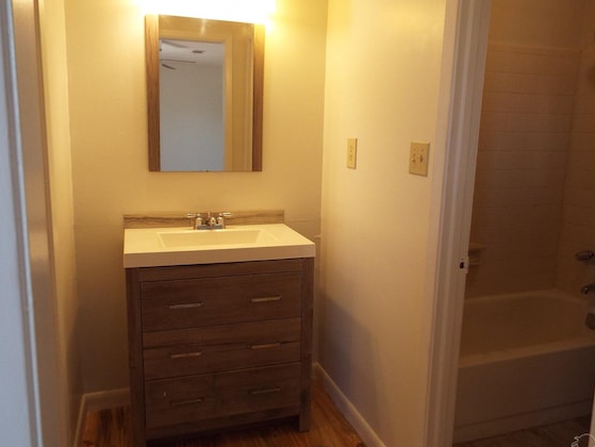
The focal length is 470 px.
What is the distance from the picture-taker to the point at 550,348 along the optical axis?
2.14 metres

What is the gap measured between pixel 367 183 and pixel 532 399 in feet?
4.01

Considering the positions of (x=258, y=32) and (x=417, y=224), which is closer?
(x=417, y=224)

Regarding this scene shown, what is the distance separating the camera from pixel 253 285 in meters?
1.86

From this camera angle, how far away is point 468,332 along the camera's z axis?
269 cm

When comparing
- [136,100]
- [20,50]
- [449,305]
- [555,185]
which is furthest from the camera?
[555,185]

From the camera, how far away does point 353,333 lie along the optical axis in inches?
83.7

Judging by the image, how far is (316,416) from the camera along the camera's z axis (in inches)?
87.1

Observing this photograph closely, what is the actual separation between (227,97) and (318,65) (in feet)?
1.59

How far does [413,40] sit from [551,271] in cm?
189

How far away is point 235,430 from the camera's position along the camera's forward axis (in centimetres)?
207

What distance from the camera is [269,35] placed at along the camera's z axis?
7.18 ft

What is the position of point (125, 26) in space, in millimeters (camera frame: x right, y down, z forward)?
(-735, -842, 1986)

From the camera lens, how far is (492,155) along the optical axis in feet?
8.45

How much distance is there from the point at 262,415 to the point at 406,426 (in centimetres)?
61

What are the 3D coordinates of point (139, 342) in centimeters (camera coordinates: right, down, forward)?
(-59, 44, 177)

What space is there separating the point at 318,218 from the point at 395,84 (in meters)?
0.91

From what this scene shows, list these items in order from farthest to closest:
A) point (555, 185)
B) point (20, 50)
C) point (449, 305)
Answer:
1. point (555, 185)
2. point (449, 305)
3. point (20, 50)

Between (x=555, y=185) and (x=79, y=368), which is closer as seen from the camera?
(x=79, y=368)

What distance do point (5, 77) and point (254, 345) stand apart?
1.60 meters

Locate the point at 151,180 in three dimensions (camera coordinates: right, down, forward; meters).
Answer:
(-0.67, -0.20, 2.14)

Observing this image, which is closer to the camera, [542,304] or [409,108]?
[409,108]

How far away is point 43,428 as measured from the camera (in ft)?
1.82
